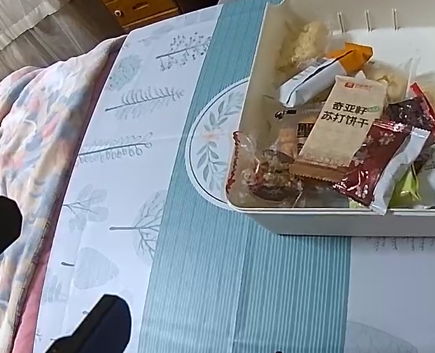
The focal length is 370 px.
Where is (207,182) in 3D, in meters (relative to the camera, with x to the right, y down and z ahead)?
(-0.012, 0.007, 0.455)

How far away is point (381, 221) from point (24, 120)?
1.055 m

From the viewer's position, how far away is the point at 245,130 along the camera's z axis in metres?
0.357

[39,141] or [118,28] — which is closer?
[39,141]

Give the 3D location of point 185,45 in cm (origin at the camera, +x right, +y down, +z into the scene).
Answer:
(-6.3, -22.8, 61.6)

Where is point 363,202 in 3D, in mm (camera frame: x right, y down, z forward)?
(114, 20, 269)

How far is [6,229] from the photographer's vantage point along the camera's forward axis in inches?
4.97

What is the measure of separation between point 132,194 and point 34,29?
152.8 cm

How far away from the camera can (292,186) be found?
1.059ft

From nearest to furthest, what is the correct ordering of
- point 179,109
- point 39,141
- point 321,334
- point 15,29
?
point 321,334
point 179,109
point 39,141
point 15,29

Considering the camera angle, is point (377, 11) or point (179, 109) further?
point (179, 109)

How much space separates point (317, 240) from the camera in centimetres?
36.1

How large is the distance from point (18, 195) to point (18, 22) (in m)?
1.154

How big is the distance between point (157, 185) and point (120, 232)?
0.081 metres

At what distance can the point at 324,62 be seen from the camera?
1.262ft

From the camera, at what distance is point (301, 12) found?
46.9 cm

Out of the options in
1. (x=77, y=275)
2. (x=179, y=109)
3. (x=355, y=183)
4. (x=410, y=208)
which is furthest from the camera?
(x=179, y=109)

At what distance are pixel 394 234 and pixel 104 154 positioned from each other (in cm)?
43.9

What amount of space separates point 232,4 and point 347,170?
1.509ft

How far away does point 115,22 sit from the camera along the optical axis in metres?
1.699

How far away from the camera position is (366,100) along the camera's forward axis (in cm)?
32.9

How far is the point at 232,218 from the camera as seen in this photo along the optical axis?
417mm

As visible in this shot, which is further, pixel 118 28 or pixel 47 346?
pixel 118 28
